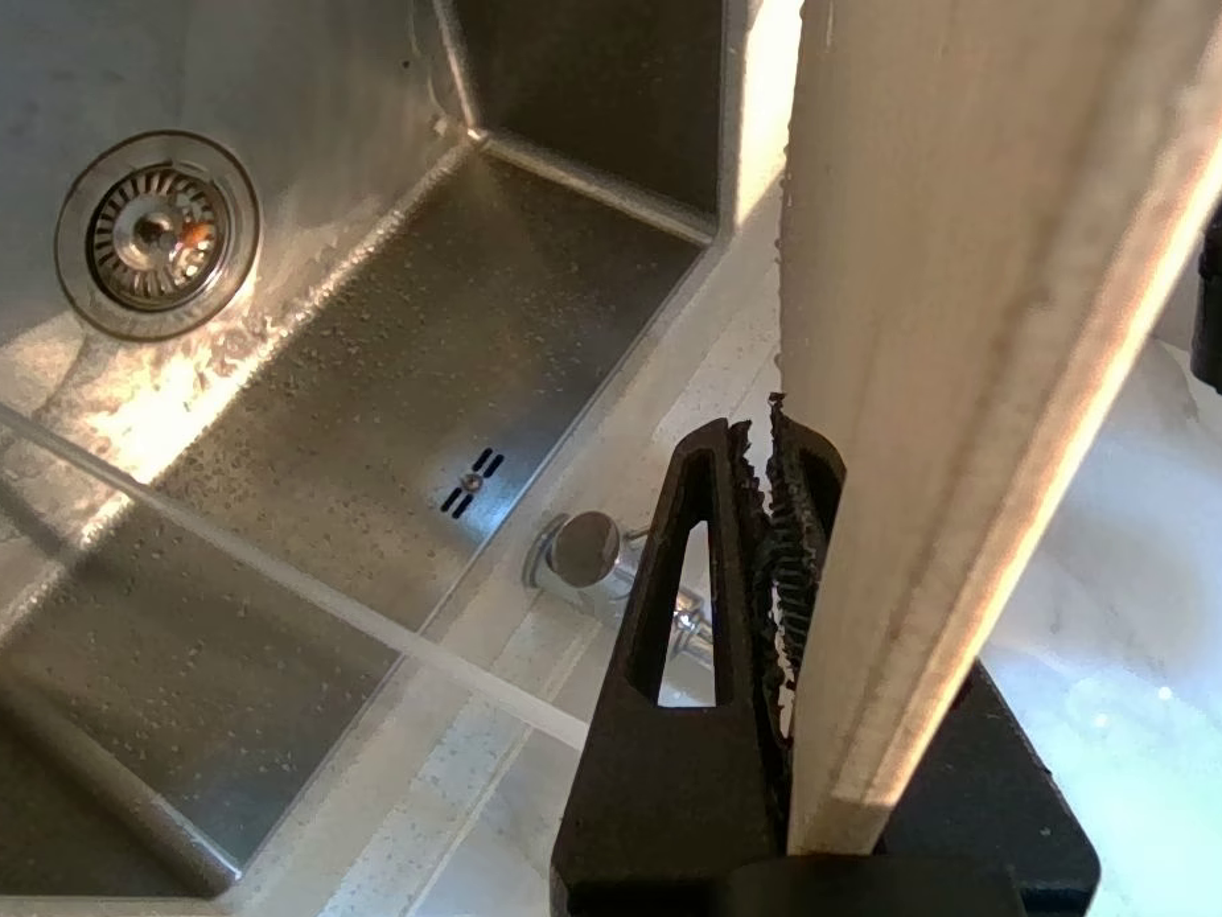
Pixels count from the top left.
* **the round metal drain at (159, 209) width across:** 108 millimetres
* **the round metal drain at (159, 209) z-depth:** 446 millimetres
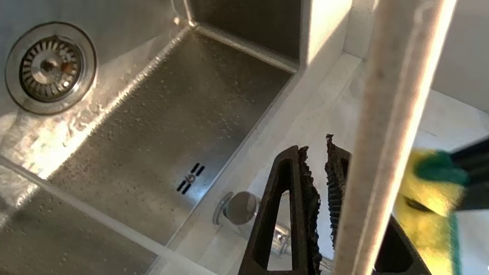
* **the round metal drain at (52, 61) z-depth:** 438 millimetres
